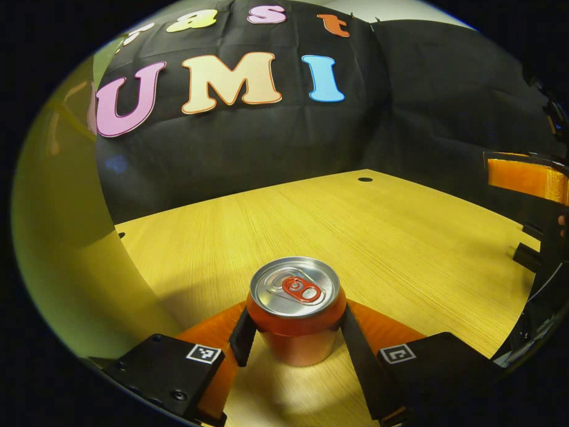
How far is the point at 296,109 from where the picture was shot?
610 millimetres

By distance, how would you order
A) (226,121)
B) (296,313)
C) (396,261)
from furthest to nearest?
(226,121) > (396,261) > (296,313)

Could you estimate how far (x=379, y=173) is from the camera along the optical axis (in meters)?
0.745

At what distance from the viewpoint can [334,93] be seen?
613 mm

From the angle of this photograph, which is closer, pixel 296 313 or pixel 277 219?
pixel 296 313

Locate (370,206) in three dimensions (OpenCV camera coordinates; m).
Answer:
(0.210, -0.020, 0.442)

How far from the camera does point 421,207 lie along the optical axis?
0.404 m

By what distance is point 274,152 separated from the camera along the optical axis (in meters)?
0.649

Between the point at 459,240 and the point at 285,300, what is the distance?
361 mm

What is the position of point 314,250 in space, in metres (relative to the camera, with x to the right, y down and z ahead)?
(0.048, 0.067, 0.302)

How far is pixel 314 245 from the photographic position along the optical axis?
318 millimetres

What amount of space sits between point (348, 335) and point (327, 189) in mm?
541

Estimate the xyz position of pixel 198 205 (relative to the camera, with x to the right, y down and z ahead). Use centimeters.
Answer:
(-27.9, -2.9, 58.4)

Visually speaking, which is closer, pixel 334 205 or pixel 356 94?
pixel 334 205

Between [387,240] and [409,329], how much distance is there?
0.251 m

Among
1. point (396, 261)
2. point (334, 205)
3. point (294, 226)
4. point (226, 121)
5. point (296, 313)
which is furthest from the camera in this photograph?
point (226, 121)

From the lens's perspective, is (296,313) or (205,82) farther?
(205,82)

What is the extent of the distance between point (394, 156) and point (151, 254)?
0.909 meters

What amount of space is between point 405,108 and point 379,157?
0.287m

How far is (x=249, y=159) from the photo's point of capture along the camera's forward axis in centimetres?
63.1

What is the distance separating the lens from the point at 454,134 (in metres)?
0.467

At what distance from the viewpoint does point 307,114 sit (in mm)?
627

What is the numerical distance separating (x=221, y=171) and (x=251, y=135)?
172 mm
